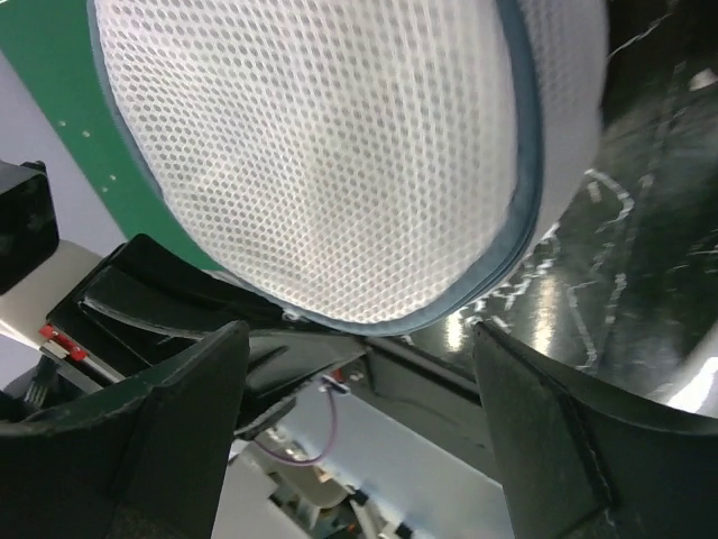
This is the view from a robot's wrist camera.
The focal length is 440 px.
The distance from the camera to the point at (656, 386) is 270mm.
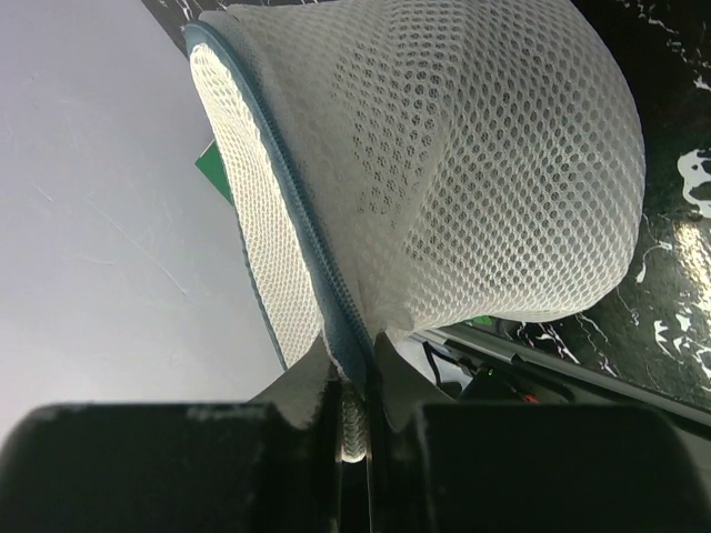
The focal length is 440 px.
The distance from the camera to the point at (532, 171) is 145mm.
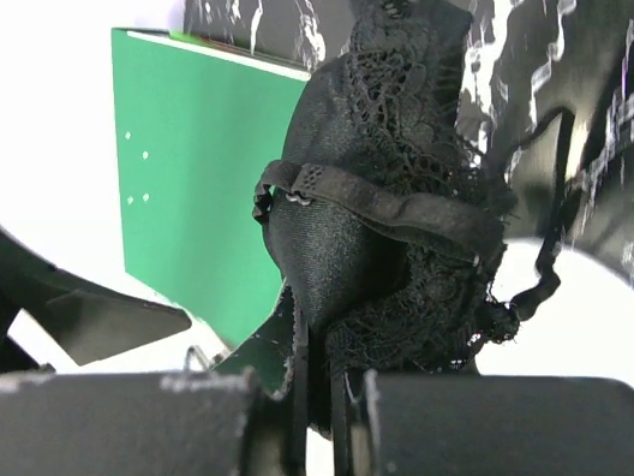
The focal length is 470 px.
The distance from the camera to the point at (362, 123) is 95mm.
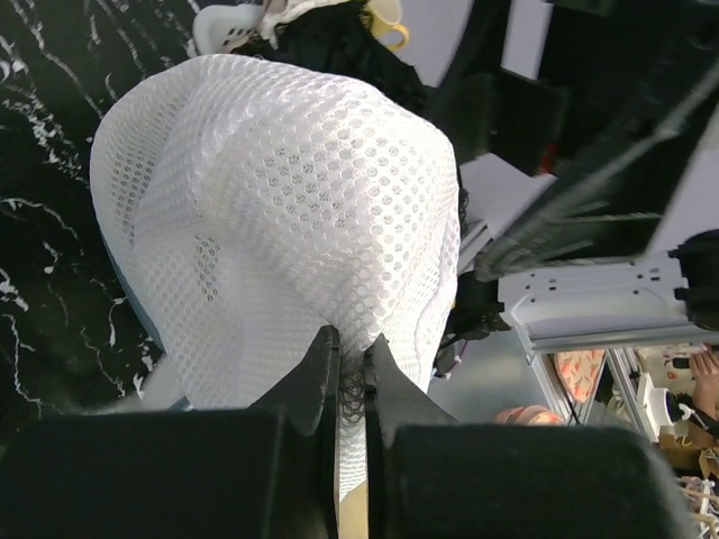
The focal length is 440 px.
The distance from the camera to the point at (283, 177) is 130mm.
